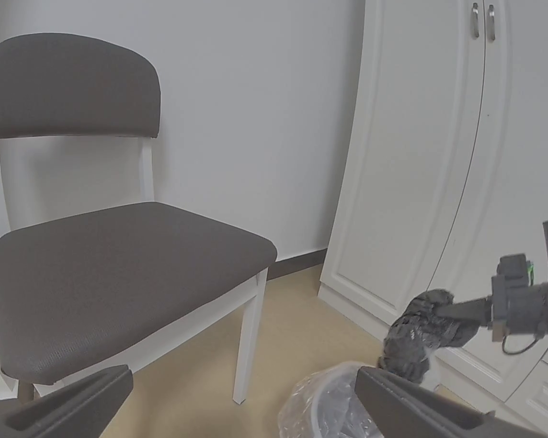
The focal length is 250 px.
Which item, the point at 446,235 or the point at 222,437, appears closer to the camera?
the point at 222,437

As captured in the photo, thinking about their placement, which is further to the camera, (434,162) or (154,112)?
(434,162)

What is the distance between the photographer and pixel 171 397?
0.48 m

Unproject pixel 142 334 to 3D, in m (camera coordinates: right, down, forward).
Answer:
(-0.119, 0.105, 0.191)

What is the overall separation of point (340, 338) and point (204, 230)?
680 mm

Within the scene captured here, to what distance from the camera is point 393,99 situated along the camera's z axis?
0.72 m

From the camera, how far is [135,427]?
1.252 ft

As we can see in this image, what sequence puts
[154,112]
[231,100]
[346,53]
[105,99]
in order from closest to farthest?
[105,99] → [154,112] → [231,100] → [346,53]

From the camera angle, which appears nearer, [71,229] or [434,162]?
[71,229]

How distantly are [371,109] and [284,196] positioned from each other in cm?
46.8

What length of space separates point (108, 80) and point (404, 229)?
867 mm

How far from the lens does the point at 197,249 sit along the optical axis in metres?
0.34

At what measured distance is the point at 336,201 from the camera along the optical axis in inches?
51.21

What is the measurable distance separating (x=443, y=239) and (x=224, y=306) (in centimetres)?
64.6

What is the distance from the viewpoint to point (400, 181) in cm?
73.8

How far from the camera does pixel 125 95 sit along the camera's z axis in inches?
17.67

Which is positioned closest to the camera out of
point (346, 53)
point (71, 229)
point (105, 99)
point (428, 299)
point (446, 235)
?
point (428, 299)

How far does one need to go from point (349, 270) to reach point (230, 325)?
48.3cm

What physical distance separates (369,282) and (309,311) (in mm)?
266

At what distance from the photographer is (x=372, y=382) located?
71mm

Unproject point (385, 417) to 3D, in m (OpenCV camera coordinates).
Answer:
(0.037, 0.060, 0.060)

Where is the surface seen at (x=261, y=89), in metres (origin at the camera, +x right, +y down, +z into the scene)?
(-0.035, -0.443, 0.808)

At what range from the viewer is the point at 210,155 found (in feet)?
2.51
